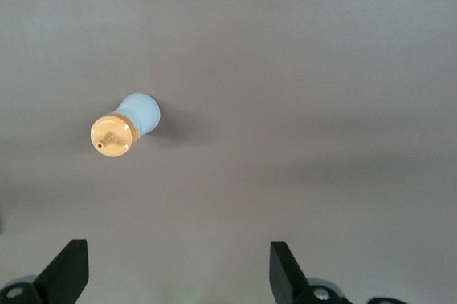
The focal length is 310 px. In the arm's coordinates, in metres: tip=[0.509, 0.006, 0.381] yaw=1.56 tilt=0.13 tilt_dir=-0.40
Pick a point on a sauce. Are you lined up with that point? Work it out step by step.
Sauce: pixel (124, 124)
Where the gripper would land: (204, 118)
Error right in the picture ≈ -0.091 m
Error up in the picture ≈ 0.022 m
Picture right, in the arm's axes = (cos(yaw), sin(yaw)) = (cos(1.56), sin(1.56)) = (0.011, 1.000)
Picture up, in the arm's axes = (-sin(yaw), cos(yaw)) = (-1.000, 0.011)
Move = error right * picture right + error up * picture up = -0.091 * (0.011, 1.000) + 0.022 * (-1.000, 0.011) = (-0.023, -0.091) m
Goal = tip + move = (0.509, 0.006) + (-0.023, -0.091) = (0.486, -0.085) m
Distance to move = sqrt((-0.023)^2 + (-0.091)^2) = 0.094 m
Lined up (within 0.02 m)? 0.094 >= 0.02, so no
